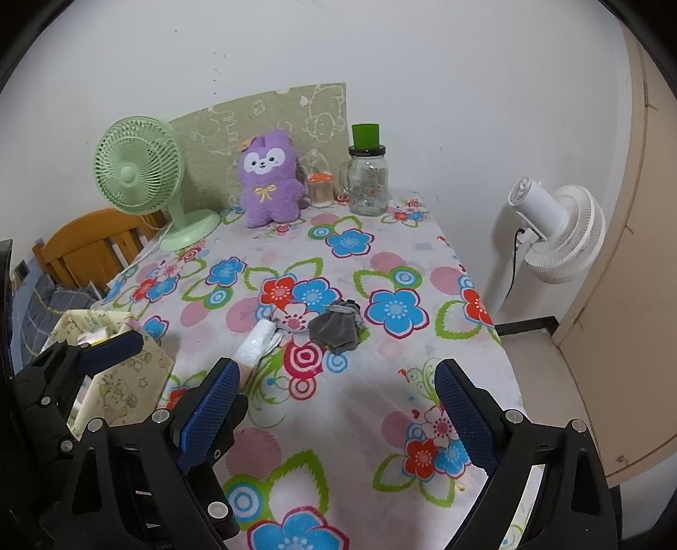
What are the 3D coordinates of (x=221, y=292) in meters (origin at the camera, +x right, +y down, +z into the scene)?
(-0.182, 0.005, 0.385)

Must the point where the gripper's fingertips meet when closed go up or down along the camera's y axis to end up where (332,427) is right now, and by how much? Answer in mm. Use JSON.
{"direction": "down", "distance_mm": 94}

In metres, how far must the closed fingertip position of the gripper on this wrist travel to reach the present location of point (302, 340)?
0.183

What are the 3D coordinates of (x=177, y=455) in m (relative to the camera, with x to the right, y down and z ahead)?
(-0.048, 0.050, 0.056)

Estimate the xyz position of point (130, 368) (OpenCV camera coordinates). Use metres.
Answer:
(-0.221, 0.085, 0.206)

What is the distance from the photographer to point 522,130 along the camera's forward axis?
1.553 feet

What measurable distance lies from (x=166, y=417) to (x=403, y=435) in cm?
20.9

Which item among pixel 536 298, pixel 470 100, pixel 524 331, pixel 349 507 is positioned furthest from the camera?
pixel 524 331

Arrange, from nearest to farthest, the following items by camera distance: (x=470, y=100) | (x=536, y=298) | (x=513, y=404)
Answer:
1. (x=513, y=404)
2. (x=470, y=100)
3. (x=536, y=298)

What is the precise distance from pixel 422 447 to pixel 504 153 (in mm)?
720

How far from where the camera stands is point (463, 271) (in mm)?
377

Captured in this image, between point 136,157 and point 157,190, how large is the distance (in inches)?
3.35

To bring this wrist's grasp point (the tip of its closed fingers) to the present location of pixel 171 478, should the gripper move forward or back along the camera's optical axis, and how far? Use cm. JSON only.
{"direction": "back", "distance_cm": 8.6}

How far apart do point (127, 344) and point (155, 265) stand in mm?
429

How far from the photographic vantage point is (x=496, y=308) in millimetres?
938

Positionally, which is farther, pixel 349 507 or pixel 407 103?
pixel 407 103

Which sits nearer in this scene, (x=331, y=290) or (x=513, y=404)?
(x=513, y=404)

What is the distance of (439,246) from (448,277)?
0.278 feet

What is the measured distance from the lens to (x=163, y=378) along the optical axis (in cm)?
26.1

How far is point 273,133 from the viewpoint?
0.508 m

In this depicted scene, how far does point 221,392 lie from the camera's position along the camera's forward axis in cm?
9.1

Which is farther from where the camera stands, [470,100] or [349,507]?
[470,100]

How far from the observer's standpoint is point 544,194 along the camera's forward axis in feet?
1.450

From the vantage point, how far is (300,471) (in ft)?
0.633

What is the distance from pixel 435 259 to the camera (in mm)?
400

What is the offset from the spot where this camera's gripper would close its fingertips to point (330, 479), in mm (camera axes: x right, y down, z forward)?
(-7, 131, 56)

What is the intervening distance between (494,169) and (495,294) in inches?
19.83
